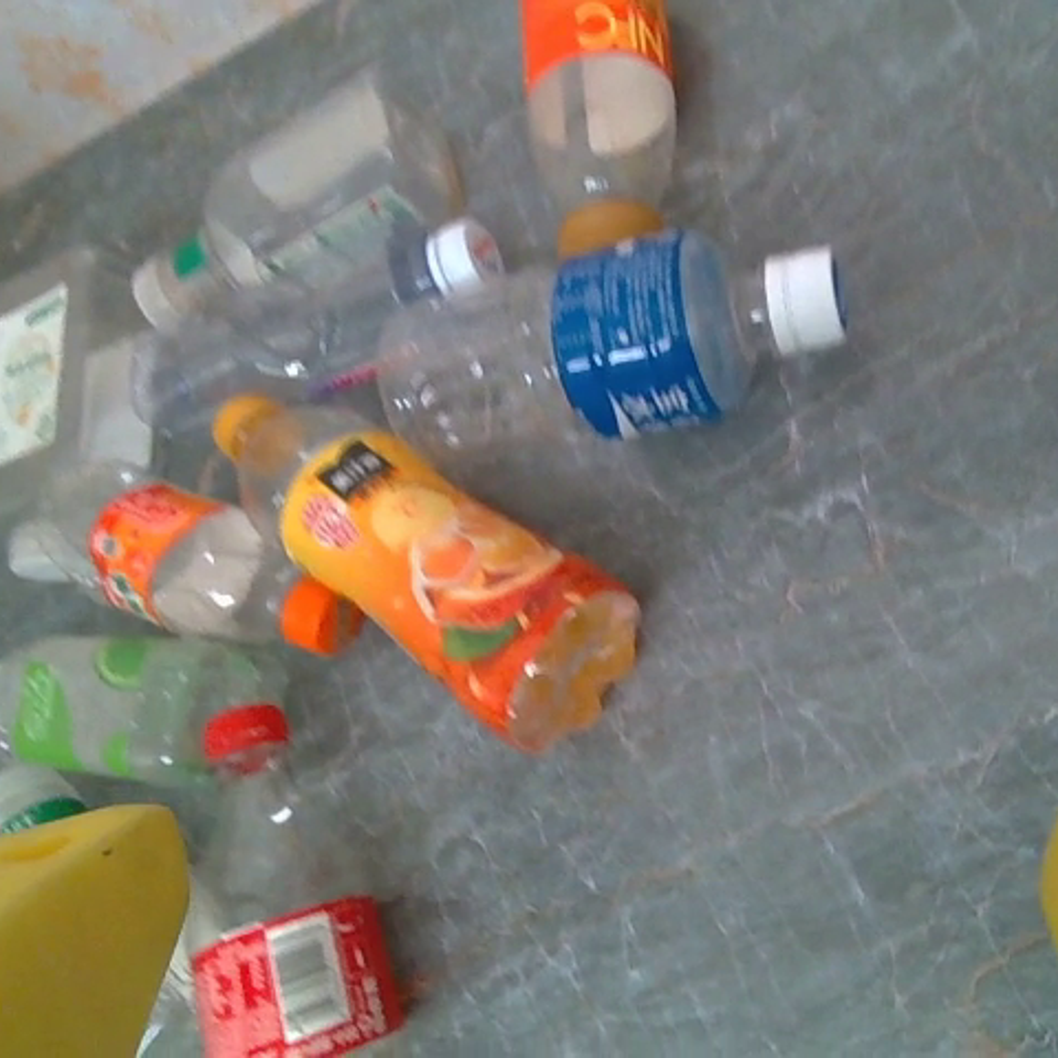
Q: Sweeping your eyes across this photo in one direction, from which side, right or left, should you start so that the orange juice bottle at pixel <510, 618> is seen before the white-labelled bottle at pixel <309, 203>?
A: right
Q: In image pixels, stepping by dx = x of the white-labelled bottle at pixel <309, 203> minus x of the orange juice bottle at pixel <510, 618> moves you which way, right or left?
A: left
